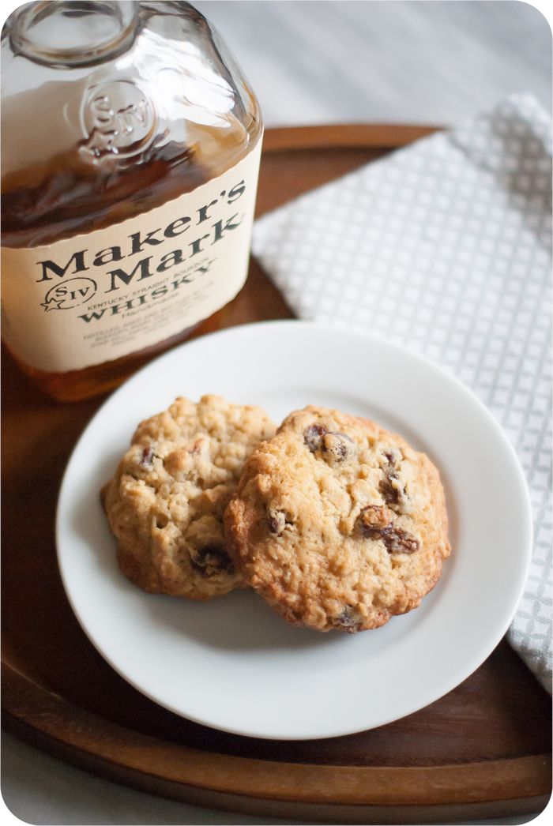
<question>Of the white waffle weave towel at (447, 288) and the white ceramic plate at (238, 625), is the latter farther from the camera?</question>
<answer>No</answer>
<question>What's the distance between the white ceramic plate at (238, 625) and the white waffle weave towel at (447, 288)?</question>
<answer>Going straight from the white ceramic plate at (238, 625) to the white waffle weave towel at (447, 288) covers 17cm.</answer>
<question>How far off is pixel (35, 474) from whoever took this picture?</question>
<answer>From the lens, pixel (35, 474) is about 48cm away.</answer>
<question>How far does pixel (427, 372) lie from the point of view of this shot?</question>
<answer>Looking through the camera, pixel (427, 372) is about 47cm away.</answer>
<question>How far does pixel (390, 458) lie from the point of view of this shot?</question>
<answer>The depth at pixel (390, 458) is 43cm.</answer>
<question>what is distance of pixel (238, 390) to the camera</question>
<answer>The image puts pixel (238, 390) at a depth of 48cm.</answer>
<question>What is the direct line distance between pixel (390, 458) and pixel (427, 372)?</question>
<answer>Taking depth into account, pixel (390, 458) and pixel (427, 372) are 5cm apart.</answer>
